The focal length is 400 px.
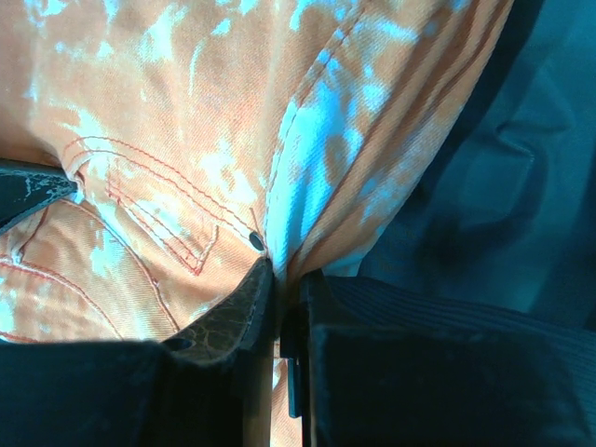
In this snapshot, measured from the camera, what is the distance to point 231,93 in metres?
0.132

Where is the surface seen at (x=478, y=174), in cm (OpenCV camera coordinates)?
(6.4, -1.7, 14.0)

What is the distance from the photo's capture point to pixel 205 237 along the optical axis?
0.531ft

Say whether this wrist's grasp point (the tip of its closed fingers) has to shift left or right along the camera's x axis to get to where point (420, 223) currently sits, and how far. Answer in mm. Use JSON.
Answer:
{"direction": "right", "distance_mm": 50}

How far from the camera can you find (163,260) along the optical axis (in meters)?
0.175

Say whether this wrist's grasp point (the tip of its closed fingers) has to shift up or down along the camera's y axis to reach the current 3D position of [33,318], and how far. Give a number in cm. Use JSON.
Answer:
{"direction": "down", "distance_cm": 3.3}

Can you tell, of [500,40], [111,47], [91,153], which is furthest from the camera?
[91,153]

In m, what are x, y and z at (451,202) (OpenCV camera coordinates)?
(0.056, -0.008, 0.145)

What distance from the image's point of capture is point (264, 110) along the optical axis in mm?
125

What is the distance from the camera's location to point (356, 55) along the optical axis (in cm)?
10.5

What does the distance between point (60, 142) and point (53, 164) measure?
0.066ft

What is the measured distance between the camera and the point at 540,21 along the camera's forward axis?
13.2cm

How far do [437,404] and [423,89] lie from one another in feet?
0.327

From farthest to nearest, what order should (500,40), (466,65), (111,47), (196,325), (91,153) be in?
(91,153) > (111,47) > (500,40) > (466,65) > (196,325)

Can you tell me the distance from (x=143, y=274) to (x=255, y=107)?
98 mm

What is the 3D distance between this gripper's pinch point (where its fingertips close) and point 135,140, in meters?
0.082

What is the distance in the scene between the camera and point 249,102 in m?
0.130

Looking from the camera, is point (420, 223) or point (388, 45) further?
point (420, 223)

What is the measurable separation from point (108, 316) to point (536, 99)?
20.1 centimetres

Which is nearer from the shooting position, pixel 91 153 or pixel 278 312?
pixel 278 312

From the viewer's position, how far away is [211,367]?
4.3 centimetres

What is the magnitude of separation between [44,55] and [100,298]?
11.2 cm

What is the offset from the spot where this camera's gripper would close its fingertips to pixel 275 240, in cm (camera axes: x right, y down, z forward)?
(-0.4, -1.2, -3.0)

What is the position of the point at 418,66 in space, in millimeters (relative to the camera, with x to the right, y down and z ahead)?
(32, -42, 106)

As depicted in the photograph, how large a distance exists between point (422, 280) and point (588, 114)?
0.252 feet

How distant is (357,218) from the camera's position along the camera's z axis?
0.407 ft

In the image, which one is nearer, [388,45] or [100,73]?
[388,45]
